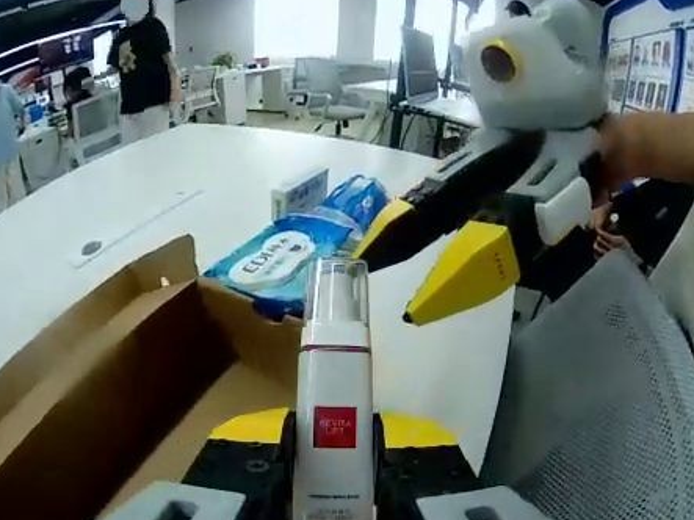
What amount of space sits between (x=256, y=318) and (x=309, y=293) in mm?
120

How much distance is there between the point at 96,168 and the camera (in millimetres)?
737

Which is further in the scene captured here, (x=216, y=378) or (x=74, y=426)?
(x=216, y=378)

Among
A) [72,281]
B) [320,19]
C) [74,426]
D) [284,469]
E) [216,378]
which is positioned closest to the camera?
[284,469]

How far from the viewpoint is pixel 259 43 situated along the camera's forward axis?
13.636 ft

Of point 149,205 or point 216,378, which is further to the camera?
point 149,205

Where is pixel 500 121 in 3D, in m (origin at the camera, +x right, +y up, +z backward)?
(0.089, 0.080, -0.164)

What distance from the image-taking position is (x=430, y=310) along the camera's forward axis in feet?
0.39

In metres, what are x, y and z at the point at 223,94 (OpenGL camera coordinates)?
(-1.424, 1.926, -3.303)

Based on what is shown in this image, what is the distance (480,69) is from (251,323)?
231 millimetres

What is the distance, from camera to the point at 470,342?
12.80 inches

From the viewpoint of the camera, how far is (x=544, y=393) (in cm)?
23.7

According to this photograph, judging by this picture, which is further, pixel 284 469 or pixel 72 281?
pixel 72 281

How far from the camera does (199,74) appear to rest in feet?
9.70

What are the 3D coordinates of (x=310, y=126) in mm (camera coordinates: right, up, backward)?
(-421, 1596, -3699)

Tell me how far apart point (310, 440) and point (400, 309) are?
27.5cm

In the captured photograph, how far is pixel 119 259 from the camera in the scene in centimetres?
40.6

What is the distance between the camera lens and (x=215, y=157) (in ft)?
2.48

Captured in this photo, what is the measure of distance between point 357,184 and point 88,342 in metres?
0.42

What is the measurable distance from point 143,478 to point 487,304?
39.9 centimetres

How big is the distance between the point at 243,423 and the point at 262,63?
509.2 cm

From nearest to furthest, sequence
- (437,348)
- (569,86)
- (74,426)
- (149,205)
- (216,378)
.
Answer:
(569,86) → (74,426) → (216,378) → (437,348) → (149,205)

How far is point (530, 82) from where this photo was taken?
0.13 metres
